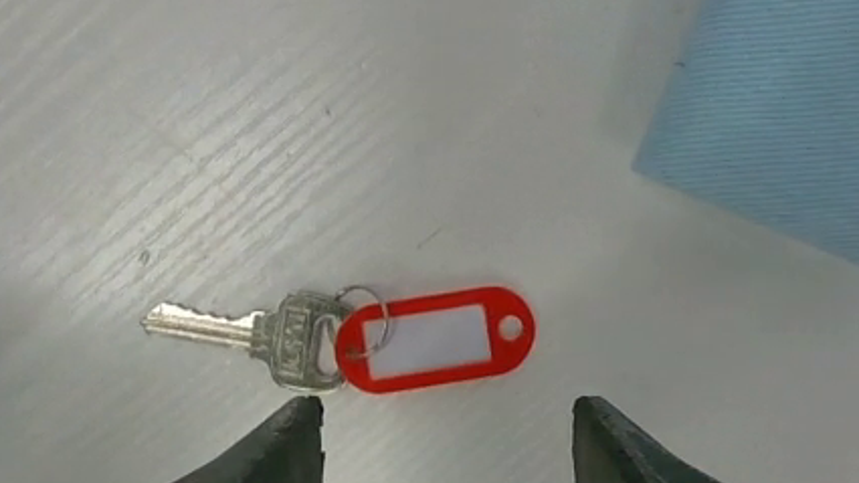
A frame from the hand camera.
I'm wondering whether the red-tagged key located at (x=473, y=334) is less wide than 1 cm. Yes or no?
No.
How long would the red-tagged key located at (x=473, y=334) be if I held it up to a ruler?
5.0 cm.
